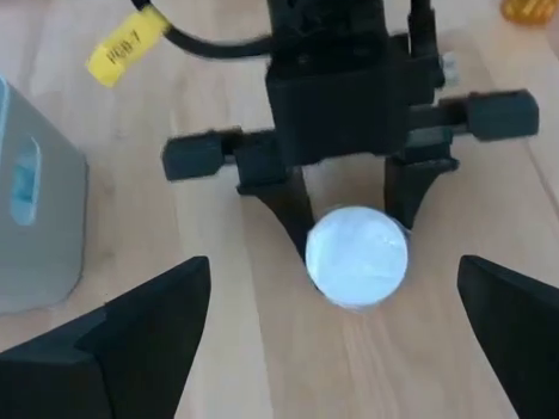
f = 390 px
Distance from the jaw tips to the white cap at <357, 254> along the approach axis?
Approx. 6.0 cm.
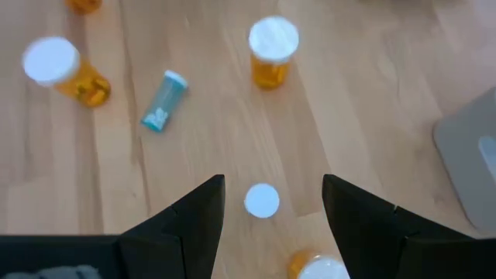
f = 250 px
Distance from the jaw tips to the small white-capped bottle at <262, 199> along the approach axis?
Approx. 7.1 cm.
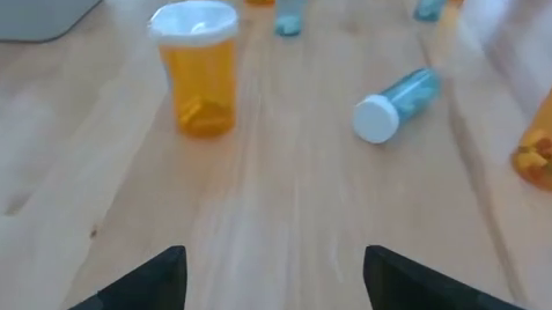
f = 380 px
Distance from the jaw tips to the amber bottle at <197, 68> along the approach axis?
Approx. 10.9 cm.
